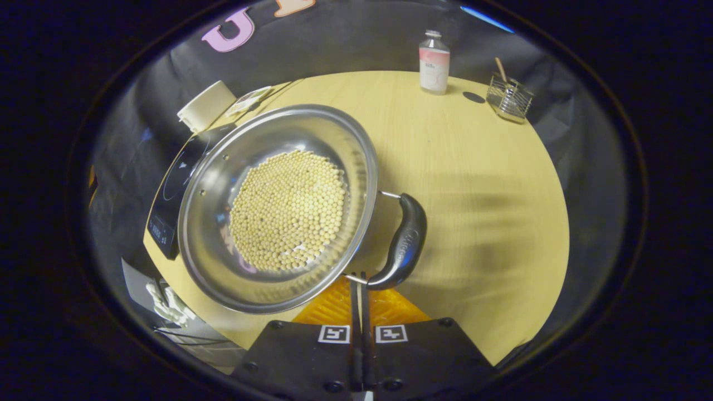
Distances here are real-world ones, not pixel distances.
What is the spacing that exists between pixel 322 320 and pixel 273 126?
0.885ft

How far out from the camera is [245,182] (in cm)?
25.1

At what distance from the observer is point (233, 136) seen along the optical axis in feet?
0.691

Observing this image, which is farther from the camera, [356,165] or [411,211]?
[356,165]

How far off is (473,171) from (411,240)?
0.594 ft

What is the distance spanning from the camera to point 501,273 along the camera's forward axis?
14.6cm

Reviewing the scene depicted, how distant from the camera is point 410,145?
24.4 cm

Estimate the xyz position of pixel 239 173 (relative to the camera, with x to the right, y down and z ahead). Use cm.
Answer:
(-19.9, -6.0, 25.0)

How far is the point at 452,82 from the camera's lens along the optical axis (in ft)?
1.080

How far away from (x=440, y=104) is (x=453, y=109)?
0.100ft

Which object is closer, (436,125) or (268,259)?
(268,259)

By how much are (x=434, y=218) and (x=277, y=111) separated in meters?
0.266

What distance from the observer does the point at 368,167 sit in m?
0.148

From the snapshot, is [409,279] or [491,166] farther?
[491,166]

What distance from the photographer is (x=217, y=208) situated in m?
0.229

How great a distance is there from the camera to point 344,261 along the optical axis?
12.1cm

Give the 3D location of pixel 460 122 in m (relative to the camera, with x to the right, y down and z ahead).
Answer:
(0.187, -0.169, 0.253)
